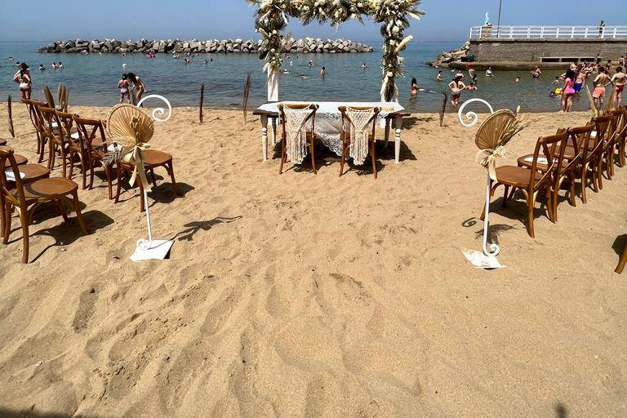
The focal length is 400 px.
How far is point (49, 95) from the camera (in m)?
5.391
